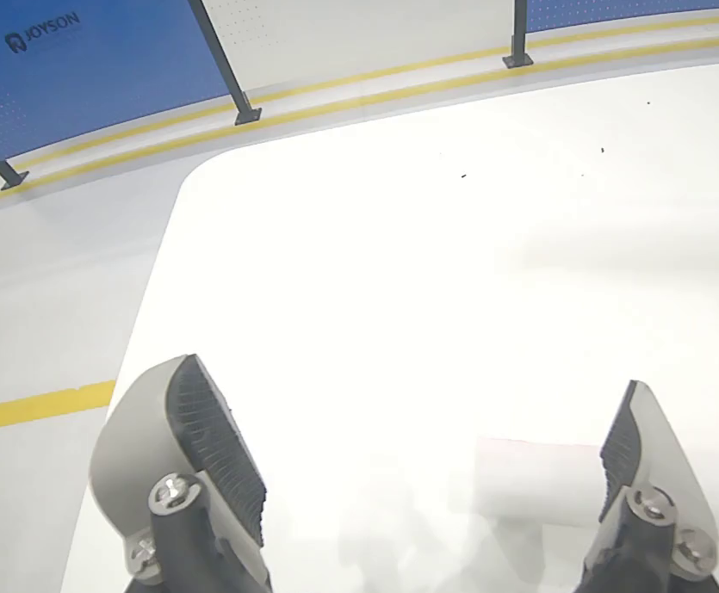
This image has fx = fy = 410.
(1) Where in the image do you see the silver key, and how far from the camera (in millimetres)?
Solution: The camera can't see the silver key from here.
